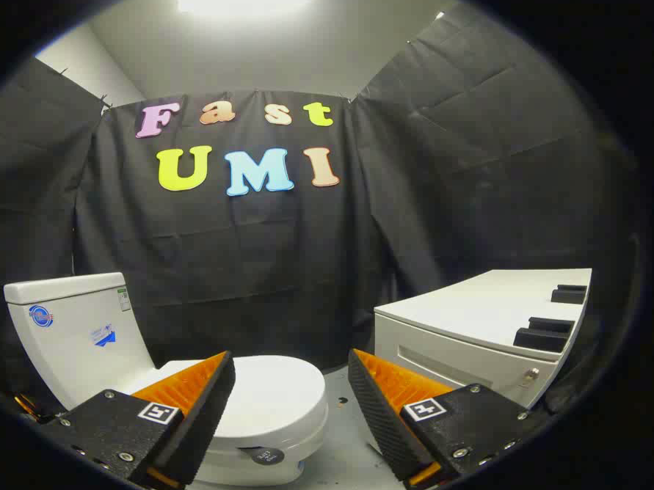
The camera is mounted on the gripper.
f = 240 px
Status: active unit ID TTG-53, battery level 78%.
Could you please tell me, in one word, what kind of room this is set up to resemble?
Bathroom
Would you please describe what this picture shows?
A two-fingered gripper with orange inner pads faces a white toilet and a white cabinet, in front of black cloth hung with colourful letters.
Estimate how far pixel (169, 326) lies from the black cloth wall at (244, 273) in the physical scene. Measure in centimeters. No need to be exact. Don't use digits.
Fifty centimetres.
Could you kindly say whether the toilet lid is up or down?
The lid is down.
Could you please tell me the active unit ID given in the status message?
TTG-53
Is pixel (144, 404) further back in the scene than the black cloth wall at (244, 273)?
No.
